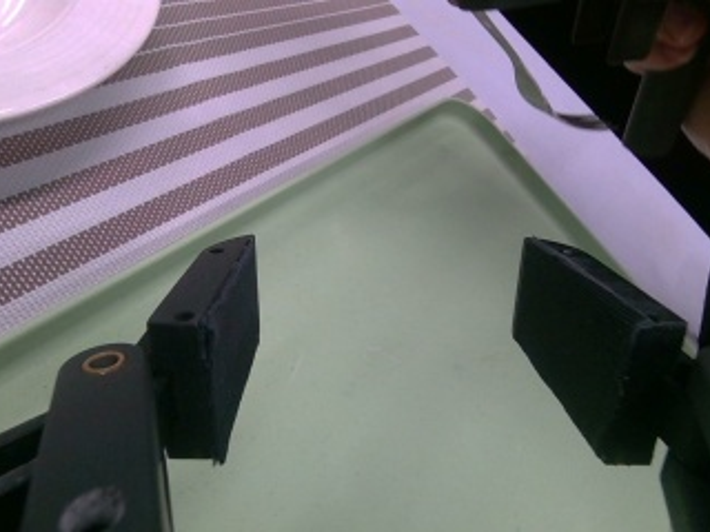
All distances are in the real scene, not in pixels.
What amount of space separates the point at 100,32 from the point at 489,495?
0.241 metres

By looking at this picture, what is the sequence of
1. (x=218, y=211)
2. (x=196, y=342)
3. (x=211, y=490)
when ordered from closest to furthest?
(x=196, y=342)
(x=211, y=490)
(x=218, y=211)

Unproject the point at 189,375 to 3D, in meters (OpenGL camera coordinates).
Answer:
(-0.024, -0.016, -0.069)

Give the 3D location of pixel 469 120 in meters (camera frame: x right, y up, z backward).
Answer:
(0.080, 0.102, -0.340)

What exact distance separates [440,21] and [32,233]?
371mm

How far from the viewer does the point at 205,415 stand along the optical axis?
2.75 inches

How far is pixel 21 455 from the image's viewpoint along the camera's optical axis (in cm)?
6.0

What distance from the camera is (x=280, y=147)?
24.3 cm

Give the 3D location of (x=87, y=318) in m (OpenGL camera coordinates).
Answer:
(-0.086, -0.017, -0.151)

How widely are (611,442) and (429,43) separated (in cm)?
36.8

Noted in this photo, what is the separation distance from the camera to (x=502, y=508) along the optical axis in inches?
8.07

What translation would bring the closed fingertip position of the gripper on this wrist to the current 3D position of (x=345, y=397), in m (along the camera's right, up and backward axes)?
(-0.011, -0.046, -0.077)

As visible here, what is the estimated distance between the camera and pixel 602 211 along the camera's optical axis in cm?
39.7

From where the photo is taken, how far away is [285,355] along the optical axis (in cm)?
18.5

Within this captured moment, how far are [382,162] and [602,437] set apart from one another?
0.707 feet

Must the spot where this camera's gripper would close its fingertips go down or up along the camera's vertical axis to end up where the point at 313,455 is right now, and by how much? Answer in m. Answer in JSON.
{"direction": "down", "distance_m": 0.062}

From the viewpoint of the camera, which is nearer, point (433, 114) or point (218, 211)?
point (218, 211)

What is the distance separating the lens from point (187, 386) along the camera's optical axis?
0.228 ft

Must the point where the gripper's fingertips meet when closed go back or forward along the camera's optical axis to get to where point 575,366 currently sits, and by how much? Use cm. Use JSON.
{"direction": "back", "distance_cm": 2.8}

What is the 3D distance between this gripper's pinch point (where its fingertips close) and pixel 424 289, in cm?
13.3

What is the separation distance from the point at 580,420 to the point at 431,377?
137 mm

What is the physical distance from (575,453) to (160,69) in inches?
10.96

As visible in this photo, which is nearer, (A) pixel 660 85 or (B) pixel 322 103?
(A) pixel 660 85

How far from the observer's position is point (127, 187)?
0.616 ft

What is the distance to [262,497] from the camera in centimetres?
15.6

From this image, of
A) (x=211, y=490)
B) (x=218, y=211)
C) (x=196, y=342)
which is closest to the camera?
(x=196, y=342)

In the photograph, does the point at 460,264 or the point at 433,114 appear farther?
the point at 433,114
